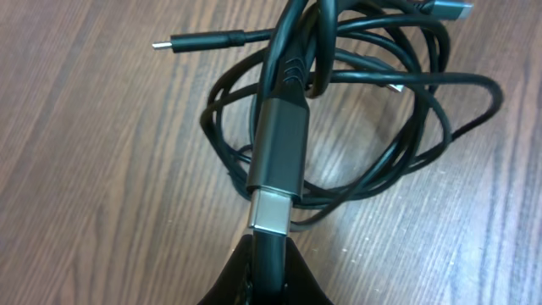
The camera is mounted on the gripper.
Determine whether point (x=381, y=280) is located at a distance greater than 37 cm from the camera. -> No.
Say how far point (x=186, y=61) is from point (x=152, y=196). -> 12.2 cm.
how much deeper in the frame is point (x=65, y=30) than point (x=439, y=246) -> 4.9 cm.
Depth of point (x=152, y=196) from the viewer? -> 23.4 cm.
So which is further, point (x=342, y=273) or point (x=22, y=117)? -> Point (x=22, y=117).
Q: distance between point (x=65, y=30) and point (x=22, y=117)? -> 9.1 cm.
